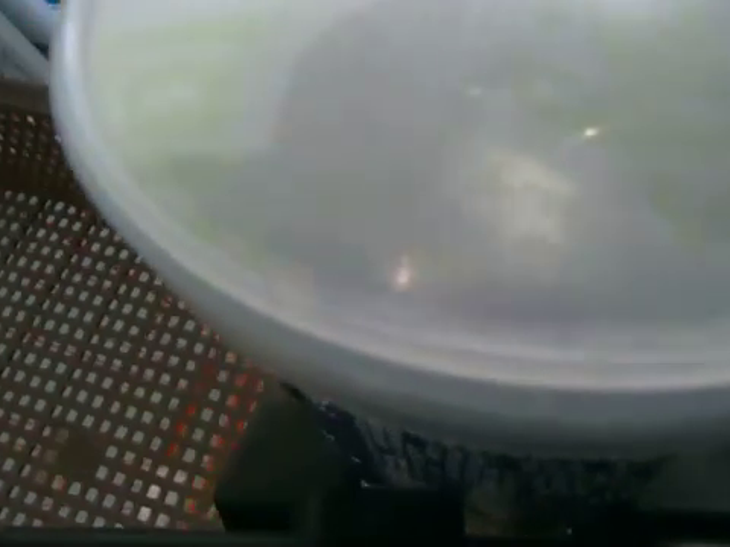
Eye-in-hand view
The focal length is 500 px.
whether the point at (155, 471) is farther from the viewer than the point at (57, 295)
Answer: No.
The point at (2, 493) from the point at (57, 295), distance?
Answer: ~11.2 cm.
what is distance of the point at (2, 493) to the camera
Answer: ~28.3 cm.
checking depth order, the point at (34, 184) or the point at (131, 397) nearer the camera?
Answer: The point at (131, 397).
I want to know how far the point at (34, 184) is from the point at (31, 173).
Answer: ~1.0 cm.
